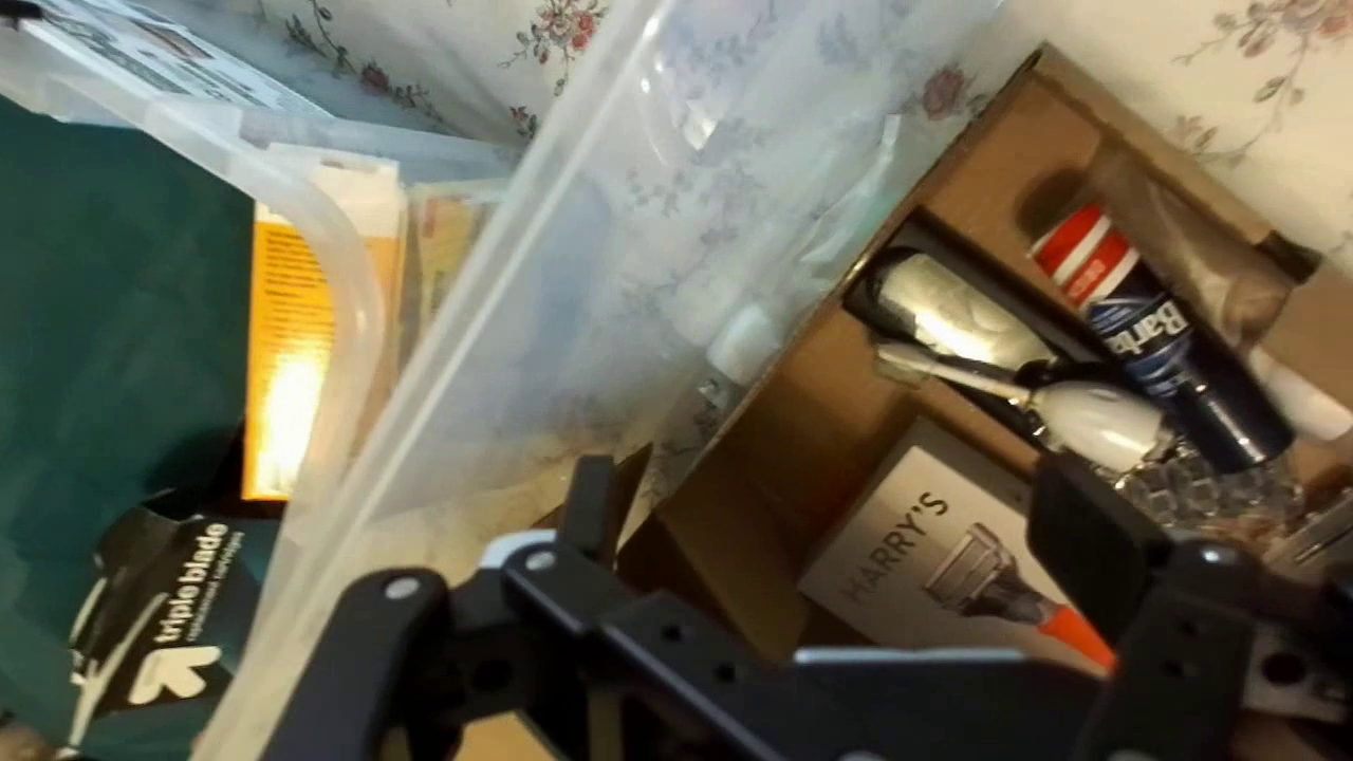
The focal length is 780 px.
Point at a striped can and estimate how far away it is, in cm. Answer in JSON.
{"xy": [1181, 363], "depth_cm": 31.3}
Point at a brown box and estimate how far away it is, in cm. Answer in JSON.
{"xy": [721, 548], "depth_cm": 39.0}
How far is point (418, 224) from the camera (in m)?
0.303
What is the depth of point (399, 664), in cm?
9.0
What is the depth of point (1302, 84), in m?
0.317
